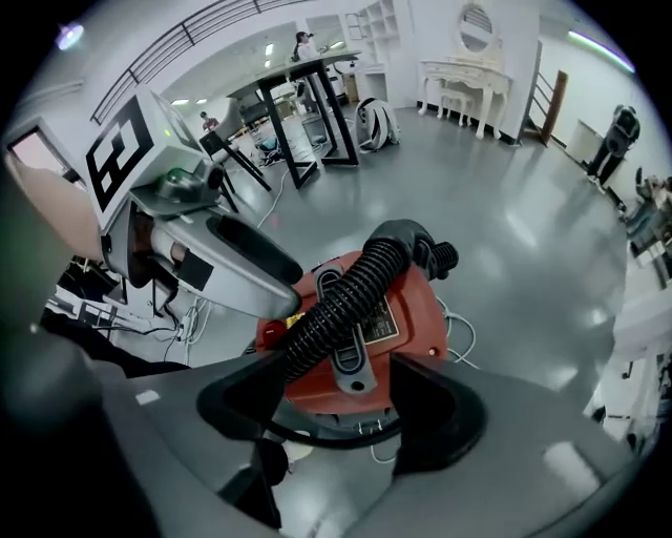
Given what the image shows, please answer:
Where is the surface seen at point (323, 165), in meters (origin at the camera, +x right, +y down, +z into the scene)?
(-0.096, -0.931, 1.208)

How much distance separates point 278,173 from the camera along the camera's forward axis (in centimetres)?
134.5

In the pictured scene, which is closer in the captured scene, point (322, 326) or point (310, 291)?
point (322, 326)

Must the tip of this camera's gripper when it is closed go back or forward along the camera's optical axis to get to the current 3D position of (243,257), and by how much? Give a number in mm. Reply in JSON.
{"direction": "back", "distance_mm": 19}

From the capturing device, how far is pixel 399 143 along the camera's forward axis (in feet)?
3.79

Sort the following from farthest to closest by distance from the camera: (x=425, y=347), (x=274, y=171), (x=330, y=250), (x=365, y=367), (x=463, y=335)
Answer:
(x=274, y=171), (x=330, y=250), (x=463, y=335), (x=425, y=347), (x=365, y=367)

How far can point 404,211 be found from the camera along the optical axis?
2.597 feet

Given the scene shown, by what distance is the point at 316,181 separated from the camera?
111.5 centimetres

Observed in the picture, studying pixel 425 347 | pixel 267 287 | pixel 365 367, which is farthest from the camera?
pixel 425 347

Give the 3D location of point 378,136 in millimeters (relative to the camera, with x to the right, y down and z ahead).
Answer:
(356, -1133, 1040)

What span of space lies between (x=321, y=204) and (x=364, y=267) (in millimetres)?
939

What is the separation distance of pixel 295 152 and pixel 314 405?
2.08 m

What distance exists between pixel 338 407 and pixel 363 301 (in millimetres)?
148

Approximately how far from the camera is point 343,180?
1038 mm

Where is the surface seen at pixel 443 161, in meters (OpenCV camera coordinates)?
(0.834, -0.867, 0.929)

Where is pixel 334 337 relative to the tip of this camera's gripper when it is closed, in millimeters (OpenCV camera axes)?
(6, 1, 22)

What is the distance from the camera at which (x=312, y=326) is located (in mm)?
131

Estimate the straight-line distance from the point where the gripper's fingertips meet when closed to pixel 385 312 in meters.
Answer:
0.10

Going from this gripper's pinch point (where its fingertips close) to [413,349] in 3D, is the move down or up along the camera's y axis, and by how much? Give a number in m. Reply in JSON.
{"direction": "down", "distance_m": 0.027}

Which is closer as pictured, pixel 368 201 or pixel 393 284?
pixel 393 284

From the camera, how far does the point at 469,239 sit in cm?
63.2

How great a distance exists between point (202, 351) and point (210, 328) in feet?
0.49

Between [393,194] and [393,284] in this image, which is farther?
[393,194]

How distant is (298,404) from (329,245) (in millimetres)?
705

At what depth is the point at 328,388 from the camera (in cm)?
16.2

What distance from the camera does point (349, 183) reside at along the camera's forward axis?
1007 millimetres

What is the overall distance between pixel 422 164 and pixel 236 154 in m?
1.36
